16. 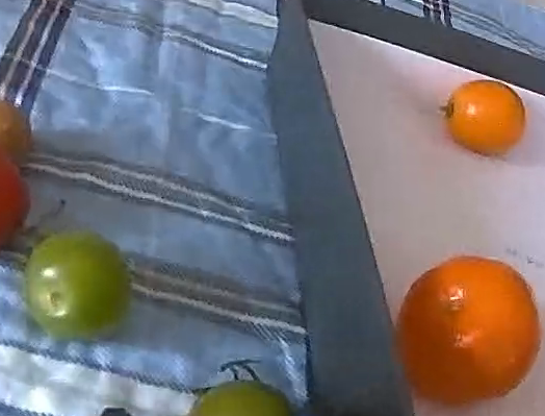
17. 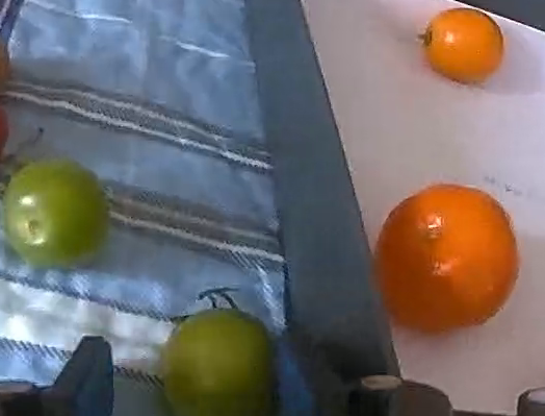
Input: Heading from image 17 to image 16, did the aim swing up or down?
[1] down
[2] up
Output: [2]
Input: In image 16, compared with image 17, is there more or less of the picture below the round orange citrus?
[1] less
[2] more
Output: [1]
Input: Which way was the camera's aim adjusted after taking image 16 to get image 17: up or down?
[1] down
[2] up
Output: [1]
